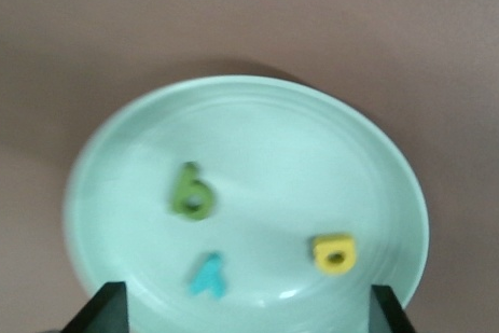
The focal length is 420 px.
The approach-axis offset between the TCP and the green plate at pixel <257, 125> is 6.7 cm.
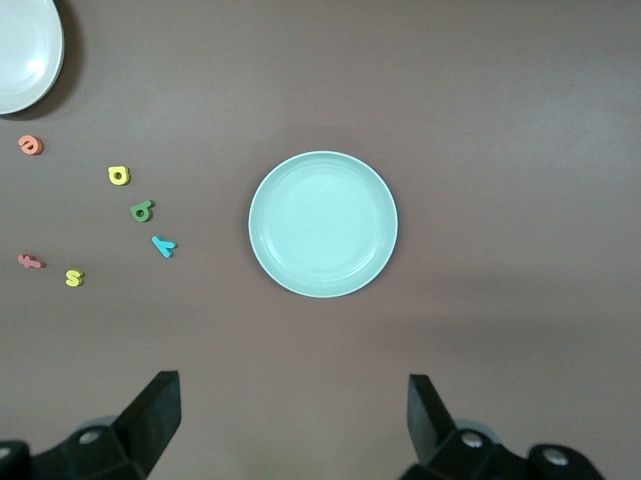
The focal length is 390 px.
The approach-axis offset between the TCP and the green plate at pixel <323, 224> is 38.2 cm.
